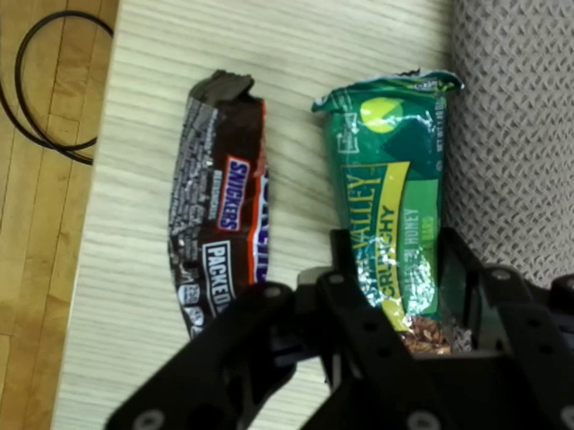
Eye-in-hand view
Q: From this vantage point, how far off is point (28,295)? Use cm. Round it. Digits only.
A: 101
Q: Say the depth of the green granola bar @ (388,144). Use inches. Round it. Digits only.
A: 6
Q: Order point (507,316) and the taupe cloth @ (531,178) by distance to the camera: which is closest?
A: point (507,316)
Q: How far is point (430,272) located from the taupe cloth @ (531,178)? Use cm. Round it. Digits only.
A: 5
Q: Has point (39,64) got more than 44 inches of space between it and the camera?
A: nope
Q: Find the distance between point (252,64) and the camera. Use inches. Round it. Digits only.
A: 7
